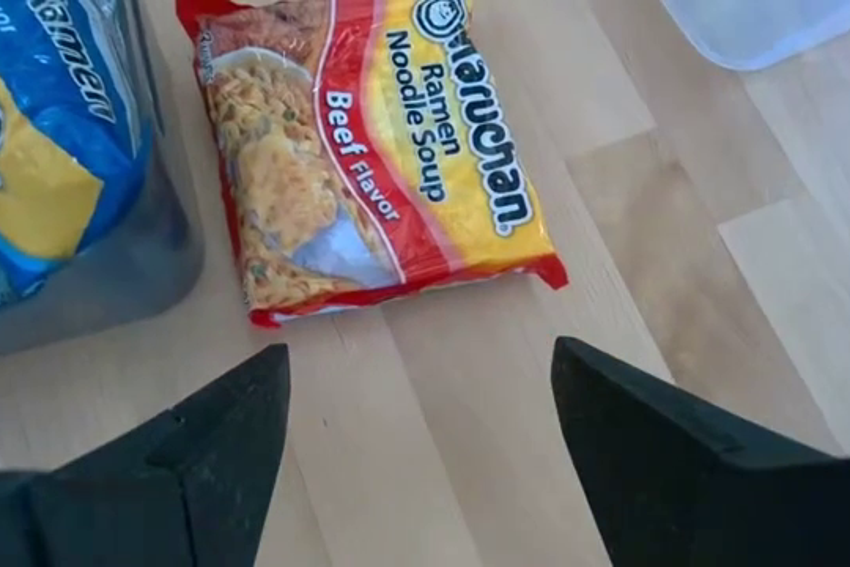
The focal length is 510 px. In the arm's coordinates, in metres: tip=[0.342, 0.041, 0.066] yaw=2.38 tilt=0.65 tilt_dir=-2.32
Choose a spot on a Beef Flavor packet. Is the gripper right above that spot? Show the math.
Beef Flavor packet: pixel (370, 150)
Going straight down, the gripper lands at: (399, 396)
Error right in the picture ≈ -0.011 m
Error up in the picture ≈ 0.081 m
Picture right, in the arm's axes = (cos(yaw), sin(yaw)) = (cos(2.38), sin(2.38)) = (-0.724, 0.690)
Picture up, in the arm's axes = (-sin(yaw), cos(yaw)) = (-0.690, -0.724)
Move = error right × picture right + error up × picture up = -0.011 × (-0.724, 0.690) + 0.081 × (-0.690, -0.724) = (-0.048, -0.066) m
Target = tip + move = (0.342, 0.041) + (-0.048, -0.066) = (0.294, -0.025) m
Length of the move = √((-0.048)² + (-0.066)²) = 0.082 m
Lined up (within 0.02 m)? 0.082 ≥ 0.02, so no
